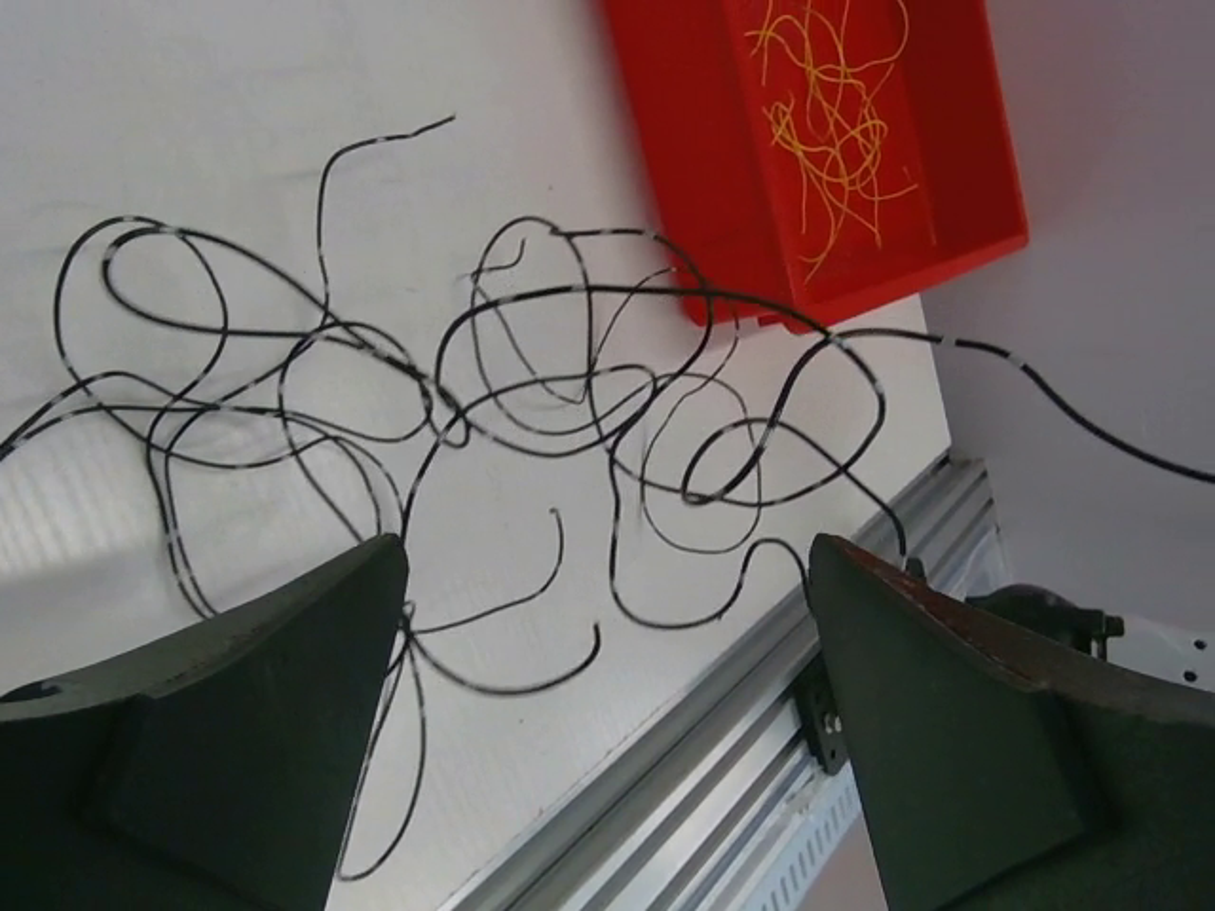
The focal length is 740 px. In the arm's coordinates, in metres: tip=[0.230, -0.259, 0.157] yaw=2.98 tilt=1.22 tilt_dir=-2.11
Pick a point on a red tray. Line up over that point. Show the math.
Red tray: pixel (728, 185)
Spot straight below the gripper: (272, 582)
Gap right in the image ≈ 0.184 m
Gap up in the image ≈ 0.200 m
Image right, in the arm's axes = (cos(yaw), sin(yaw)) = (cos(2.98), sin(2.98)) = (-0.987, 0.161)
Image up, in the arm's axes = (-sin(yaw), cos(yaw)) = (-0.161, -0.987)
Move = gap right × image right + gap up × image up = 0.184 × (-0.987, 0.161) + 0.200 × (-0.161, -0.987) = (-0.214, -0.168) m
New position = tip + move = (0.230, -0.259) + (-0.214, -0.168) = (0.016, -0.427) m
Distance to move = √((-0.214)² + (-0.168)²) = 0.272 m
Lined up to begin with (within 0.02 m)? 0.272 ≥ 0.02, so no
